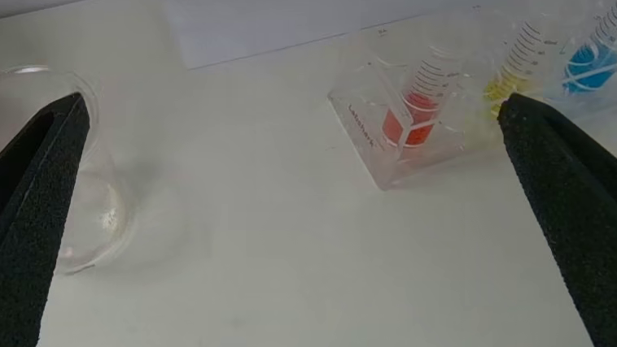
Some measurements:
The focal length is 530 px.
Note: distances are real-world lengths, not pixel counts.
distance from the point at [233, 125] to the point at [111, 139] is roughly 9.0 centimetres
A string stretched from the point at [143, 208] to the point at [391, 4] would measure 28.0 centimetres.
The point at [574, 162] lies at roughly 10.0 centimetres from the camera.
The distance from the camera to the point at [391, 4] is 46.6 centimetres.
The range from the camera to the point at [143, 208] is 34.8 centimetres.
